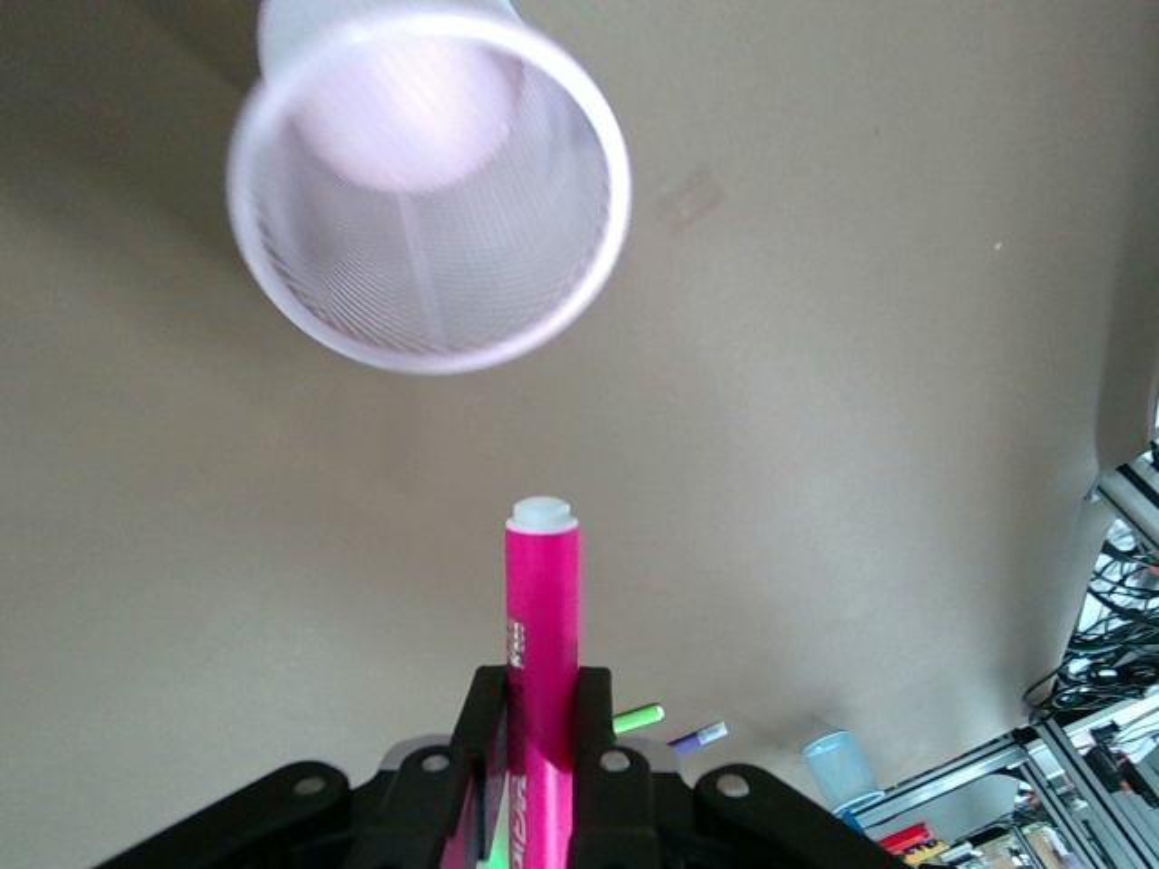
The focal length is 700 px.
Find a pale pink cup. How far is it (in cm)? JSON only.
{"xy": [430, 200], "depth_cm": 24.5}
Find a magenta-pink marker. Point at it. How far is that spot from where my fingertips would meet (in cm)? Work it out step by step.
Where the fingertips would meet: pixel (541, 707), depth: about 16.4 cm
Magenta-pink marker: pixel (538, 616), depth: about 13.9 cm
Forward = object depth - fingertip depth = 13.9 - 16.4 = -2.5 cm
Right of the fingertips: about 0.1 cm
Down from the fingertips: about -2.8 cm
Total distance = sqrt(forward^2 + right^2 + down^2) = sqrt((-2.5)^2 + 0.1^2 + (-2.8)^2) = 3.8 cm
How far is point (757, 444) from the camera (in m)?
0.438
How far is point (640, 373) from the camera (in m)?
0.361
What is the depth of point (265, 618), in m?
0.418
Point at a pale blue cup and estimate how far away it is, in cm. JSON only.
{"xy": [837, 768], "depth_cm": 114.0}
